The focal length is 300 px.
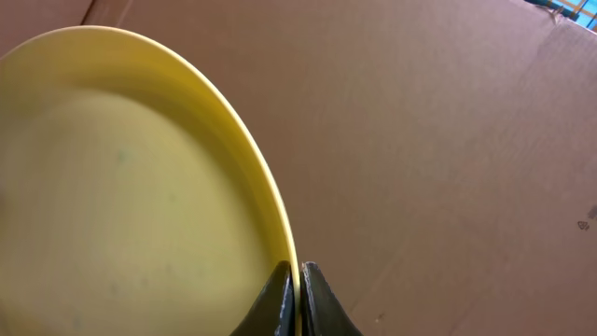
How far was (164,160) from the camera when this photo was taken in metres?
0.113

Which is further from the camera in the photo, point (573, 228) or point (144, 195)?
point (573, 228)

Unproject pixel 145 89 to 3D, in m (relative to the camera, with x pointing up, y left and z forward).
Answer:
(0.029, 0.056, 0.113)

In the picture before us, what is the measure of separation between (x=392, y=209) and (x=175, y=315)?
1.345ft

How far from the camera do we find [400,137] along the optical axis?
0.473 meters

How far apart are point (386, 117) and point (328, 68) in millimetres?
122

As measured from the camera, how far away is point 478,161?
455mm

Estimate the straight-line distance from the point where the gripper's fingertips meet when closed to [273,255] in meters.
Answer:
0.011

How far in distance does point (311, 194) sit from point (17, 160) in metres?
0.394

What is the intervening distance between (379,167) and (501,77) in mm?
225

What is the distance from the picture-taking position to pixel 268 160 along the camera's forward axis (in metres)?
0.508

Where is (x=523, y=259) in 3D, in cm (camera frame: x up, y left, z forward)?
(-13.8, -33.9, 44.5)

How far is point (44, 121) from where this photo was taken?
0.129m

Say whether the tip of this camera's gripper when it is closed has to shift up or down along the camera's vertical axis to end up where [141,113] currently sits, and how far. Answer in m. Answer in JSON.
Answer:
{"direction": "up", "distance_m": 0.055}

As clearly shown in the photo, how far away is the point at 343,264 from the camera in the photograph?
492 millimetres

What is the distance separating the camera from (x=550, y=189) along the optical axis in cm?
44.0

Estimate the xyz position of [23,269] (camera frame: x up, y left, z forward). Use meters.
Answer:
(-0.047, 0.126, 0.139)

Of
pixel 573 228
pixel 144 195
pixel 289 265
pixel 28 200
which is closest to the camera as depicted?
pixel 289 265

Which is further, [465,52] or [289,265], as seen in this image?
[465,52]

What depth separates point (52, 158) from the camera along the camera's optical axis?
128 millimetres

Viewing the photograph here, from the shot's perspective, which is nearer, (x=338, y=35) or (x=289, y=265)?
(x=289, y=265)

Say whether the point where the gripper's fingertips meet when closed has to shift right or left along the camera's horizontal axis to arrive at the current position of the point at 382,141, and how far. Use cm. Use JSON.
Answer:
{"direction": "right", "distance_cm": 13.7}

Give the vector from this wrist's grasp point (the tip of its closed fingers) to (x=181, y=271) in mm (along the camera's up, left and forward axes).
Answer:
(-3, 42, 16)

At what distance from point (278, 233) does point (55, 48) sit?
0.114 metres

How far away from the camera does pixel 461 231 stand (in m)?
0.456

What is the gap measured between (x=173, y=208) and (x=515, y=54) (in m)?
0.536

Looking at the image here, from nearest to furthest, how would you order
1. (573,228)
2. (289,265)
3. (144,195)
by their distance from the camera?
1. (289,265)
2. (144,195)
3. (573,228)
